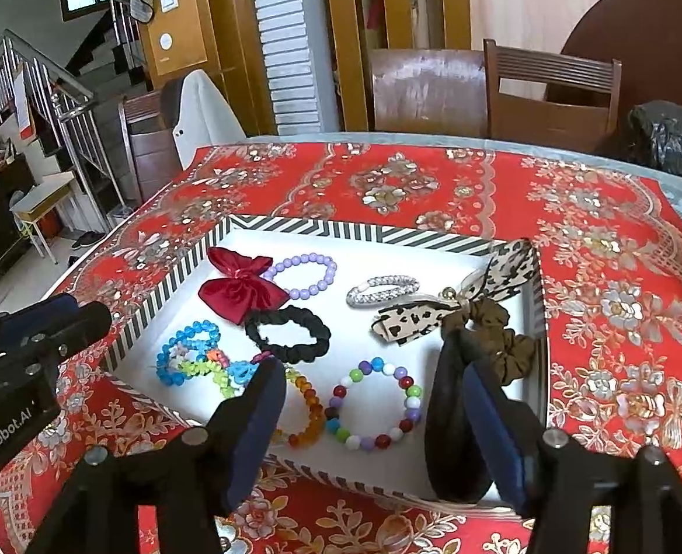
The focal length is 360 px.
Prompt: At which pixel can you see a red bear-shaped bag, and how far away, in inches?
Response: I don't see the red bear-shaped bag anywhere in the frame.

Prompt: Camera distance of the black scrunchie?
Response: Around 11.7in.

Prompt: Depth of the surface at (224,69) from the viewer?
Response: It's roughly 41.6in from the lens.

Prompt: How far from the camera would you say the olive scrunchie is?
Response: Close to 9.8in.

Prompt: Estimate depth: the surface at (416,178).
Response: Estimated at 19.0in.

